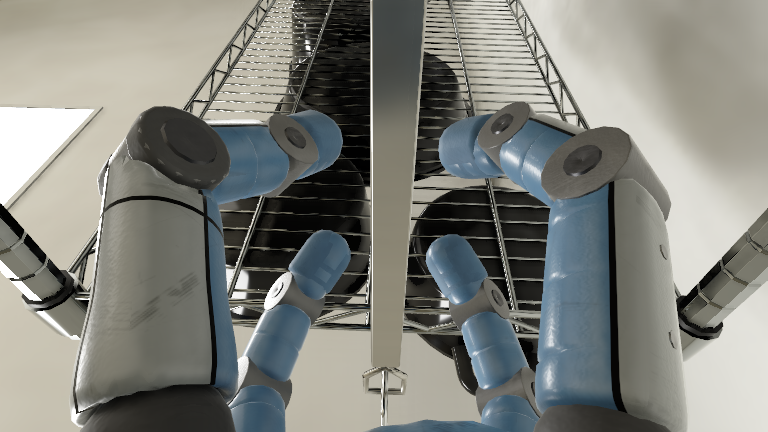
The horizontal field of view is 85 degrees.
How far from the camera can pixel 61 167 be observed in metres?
1.337

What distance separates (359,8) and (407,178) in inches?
29.53

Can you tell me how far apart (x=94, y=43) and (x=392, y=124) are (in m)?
2.427

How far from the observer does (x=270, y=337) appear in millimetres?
117

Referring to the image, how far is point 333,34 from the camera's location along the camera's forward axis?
0.706m

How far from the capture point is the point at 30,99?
1622mm

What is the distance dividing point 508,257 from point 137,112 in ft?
5.373

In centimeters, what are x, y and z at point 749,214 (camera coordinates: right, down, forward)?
(34.9, -0.1, 40.1)

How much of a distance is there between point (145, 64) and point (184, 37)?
299mm

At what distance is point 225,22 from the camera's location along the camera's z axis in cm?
218.4

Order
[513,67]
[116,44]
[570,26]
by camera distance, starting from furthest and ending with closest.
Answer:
1. [116,44]
2. [513,67]
3. [570,26]

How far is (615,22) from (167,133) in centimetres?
76.1

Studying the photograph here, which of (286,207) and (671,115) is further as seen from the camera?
(671,115)

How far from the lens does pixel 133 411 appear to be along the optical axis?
42 millimetres

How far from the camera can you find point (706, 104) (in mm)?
459

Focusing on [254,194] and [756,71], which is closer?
[254,194]

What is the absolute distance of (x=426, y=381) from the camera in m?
0.870

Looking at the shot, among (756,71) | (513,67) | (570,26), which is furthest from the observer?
(513,67)

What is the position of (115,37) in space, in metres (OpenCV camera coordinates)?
(-1.302, -0.865, 2.033)

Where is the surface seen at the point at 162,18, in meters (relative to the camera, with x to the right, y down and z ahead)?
(-1.167, -1.040, 2.209)

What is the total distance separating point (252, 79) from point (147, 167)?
1.867 metres

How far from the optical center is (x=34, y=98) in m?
1.628

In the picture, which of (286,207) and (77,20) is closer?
(286,207)
